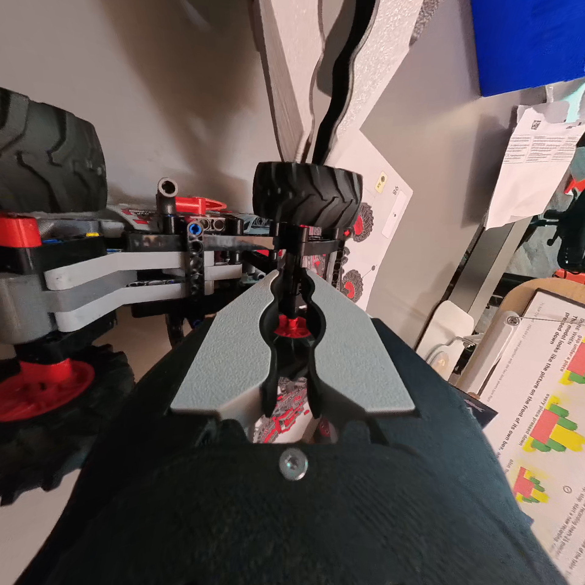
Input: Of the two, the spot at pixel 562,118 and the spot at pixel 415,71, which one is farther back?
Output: The spot at pixel 562,118.
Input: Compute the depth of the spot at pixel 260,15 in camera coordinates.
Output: 86 mm.
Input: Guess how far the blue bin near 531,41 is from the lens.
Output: 247 mm.
